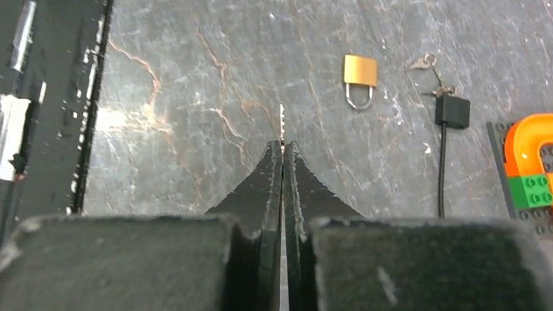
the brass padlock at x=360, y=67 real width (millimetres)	35
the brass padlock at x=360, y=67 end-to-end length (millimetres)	57
